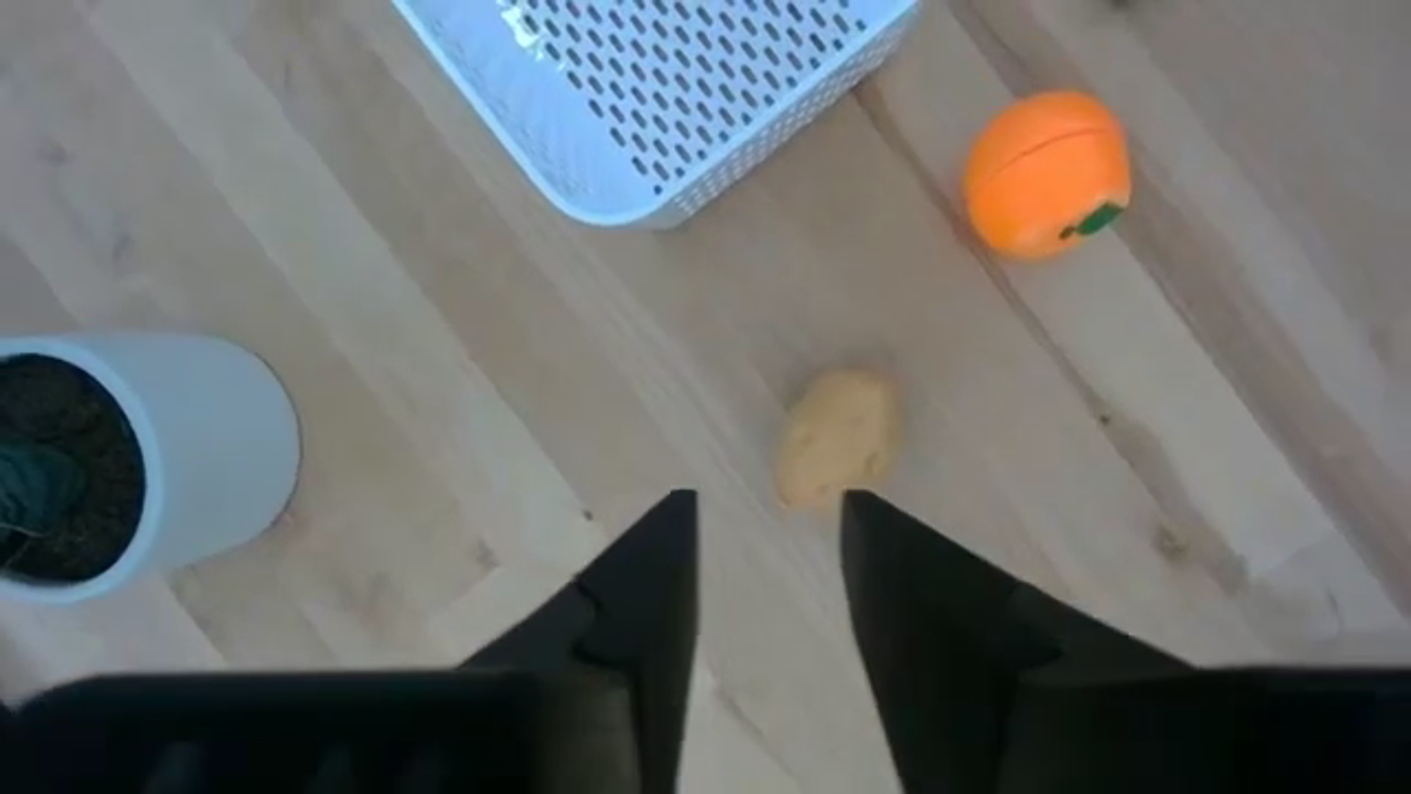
After the wrist spins the camera 180 degrees about its viewing axis, where does the orange ball appear, right or left? -> left
If you swept your gaze across the photo from one side edge to the other, which edge, right or left, should you start from to reach the orange ball as late as possible? -> left
Reading the image from its top edge downward, does the orange ball come before the tan potato? -> yes
